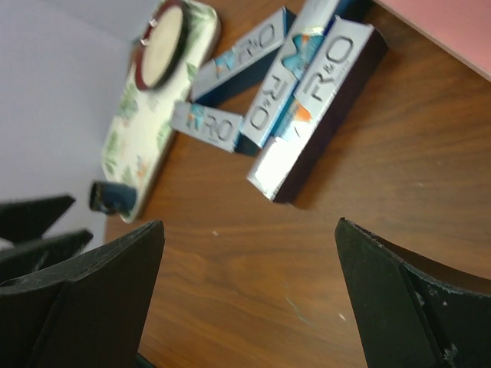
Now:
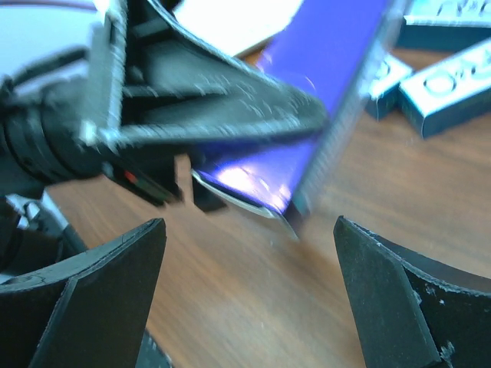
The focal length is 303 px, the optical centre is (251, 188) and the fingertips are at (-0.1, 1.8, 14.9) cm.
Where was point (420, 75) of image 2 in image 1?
[247, 119]
